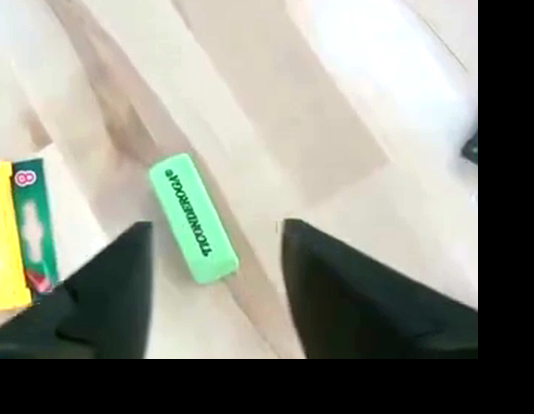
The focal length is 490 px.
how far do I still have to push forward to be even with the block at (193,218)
10.1 cm
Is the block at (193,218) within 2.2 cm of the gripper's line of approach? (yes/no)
no
